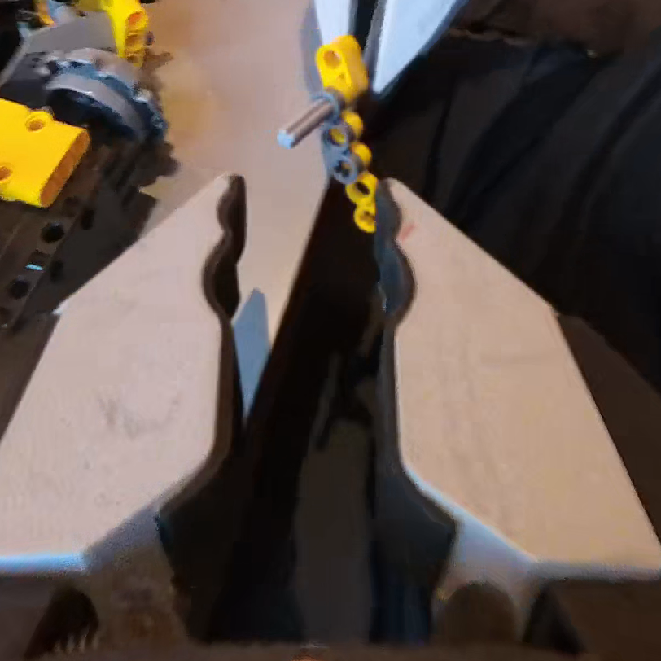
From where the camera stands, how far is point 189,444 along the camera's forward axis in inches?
3.02

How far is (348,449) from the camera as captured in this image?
6.93 inches

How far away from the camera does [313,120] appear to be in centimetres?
14.6

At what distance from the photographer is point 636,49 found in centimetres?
20.1

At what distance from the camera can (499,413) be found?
0.267 ft

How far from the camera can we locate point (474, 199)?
21.1 centimetres

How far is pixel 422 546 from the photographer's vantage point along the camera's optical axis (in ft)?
0.25

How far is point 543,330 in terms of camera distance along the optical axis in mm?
93

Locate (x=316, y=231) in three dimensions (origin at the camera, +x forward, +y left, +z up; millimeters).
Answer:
(198, 5, 32)

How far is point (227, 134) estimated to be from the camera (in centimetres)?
20.7
